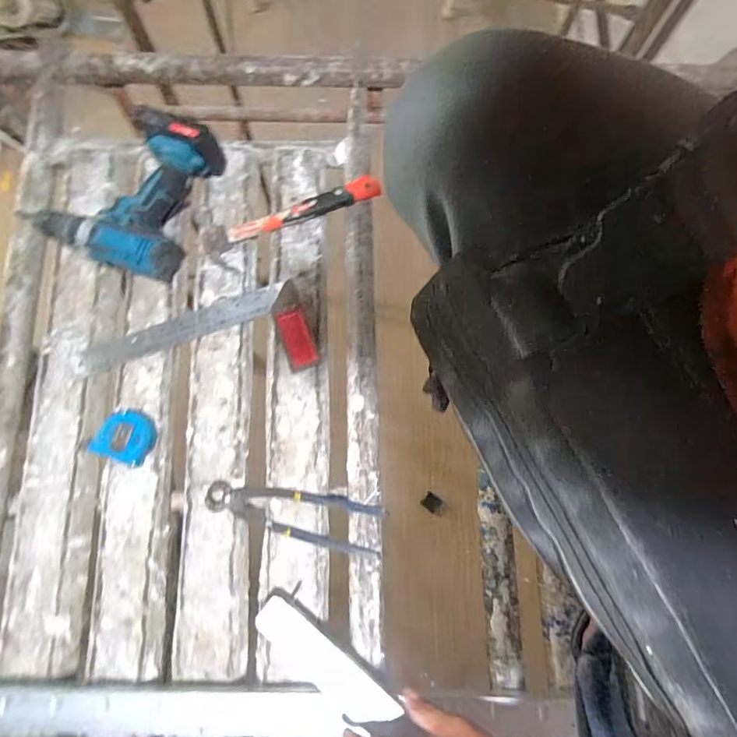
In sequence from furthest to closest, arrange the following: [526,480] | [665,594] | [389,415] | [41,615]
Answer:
[389,415] → [41,615] → [526,480] → [665,594]

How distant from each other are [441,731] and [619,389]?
39.6 cm

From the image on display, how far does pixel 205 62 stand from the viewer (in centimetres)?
71.1

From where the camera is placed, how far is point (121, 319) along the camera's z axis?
0.610 meters

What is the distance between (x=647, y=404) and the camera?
17.2 centimetres

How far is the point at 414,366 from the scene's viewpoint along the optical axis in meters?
2.246

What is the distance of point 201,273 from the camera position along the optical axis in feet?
2.067

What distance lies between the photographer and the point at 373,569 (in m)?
0.553

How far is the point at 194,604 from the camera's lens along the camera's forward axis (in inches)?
20.99

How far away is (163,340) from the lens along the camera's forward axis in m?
0.600

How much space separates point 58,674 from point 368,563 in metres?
0.368

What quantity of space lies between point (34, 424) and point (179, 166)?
14.89 inches

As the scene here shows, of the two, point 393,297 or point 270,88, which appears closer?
point 270,88

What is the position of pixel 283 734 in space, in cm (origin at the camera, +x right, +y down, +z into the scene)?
(-9.1, 39.3, 49.7)

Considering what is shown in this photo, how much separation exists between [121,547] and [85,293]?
0.333 meters

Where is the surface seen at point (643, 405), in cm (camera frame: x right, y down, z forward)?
(10.2, 1.4, 17.2)

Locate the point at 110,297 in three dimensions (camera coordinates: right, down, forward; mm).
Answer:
(-348, -96, 624)

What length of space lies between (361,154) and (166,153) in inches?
10.31

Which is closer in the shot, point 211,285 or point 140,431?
point 140,431

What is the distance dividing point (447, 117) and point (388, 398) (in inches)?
78.40

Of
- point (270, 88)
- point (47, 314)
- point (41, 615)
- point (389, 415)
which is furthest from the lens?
point (389, 415)

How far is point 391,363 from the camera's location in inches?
87.08

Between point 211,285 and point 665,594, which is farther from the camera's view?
point 211,285
